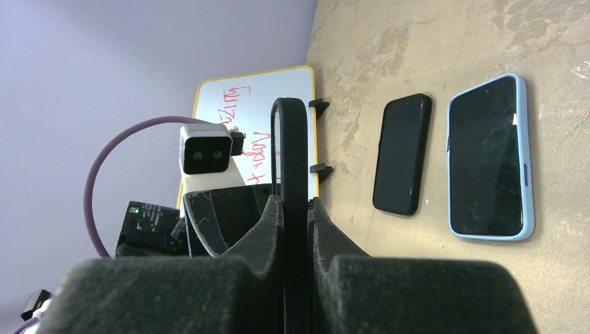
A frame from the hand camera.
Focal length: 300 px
<question>I'm wondering how far the spot at (53, 252) is from the spot at (387, 264). Use cm. A rough figure will do. Don't use digits.</question>
<answer>eighty-three centimetres</answer>
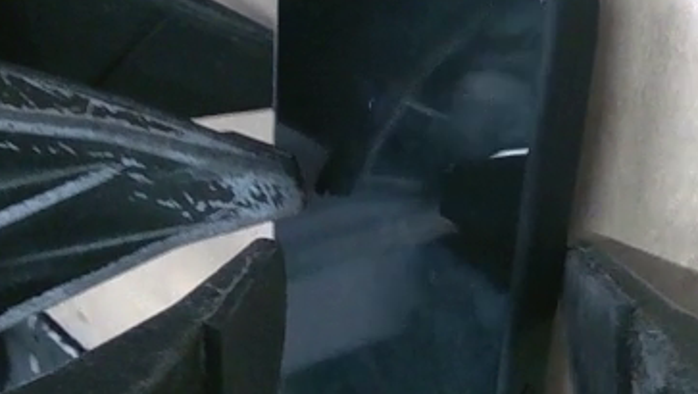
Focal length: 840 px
<question>I'm wondering how far the spot at (162, 45) is from the spot at (199, 185). Use cm. A rough figure will do. Don't use digits.</question>
<answer>four centimetres</answer>
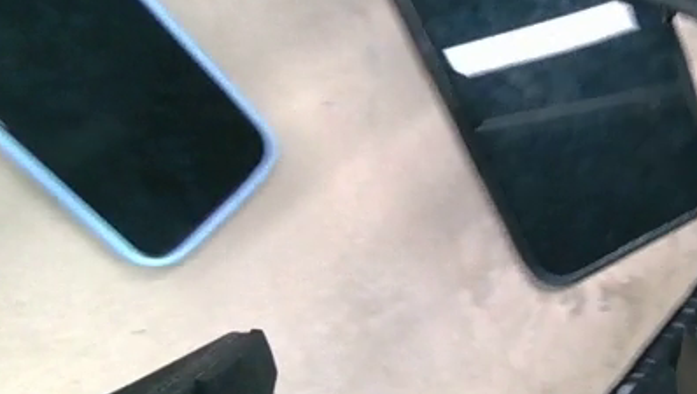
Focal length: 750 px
<question>I'm wondering how far the spot at (183, 133) is from the spot at (330, 268). Use cm. A rough figure will do. Don't use digits.</question>
<answer>nine centimetres</answer>
